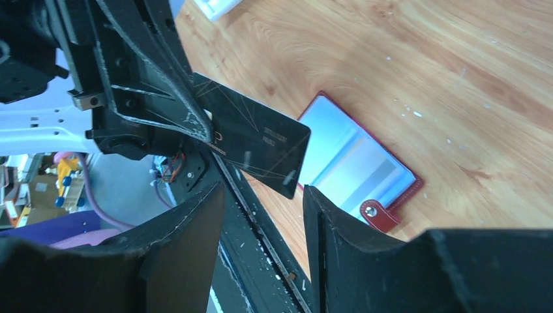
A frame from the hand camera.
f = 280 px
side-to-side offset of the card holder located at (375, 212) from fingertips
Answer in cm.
right: 10 cm

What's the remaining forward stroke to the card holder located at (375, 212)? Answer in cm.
4 cm

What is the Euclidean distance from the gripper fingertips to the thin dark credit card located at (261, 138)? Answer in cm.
3 cm

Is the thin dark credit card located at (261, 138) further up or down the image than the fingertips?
up

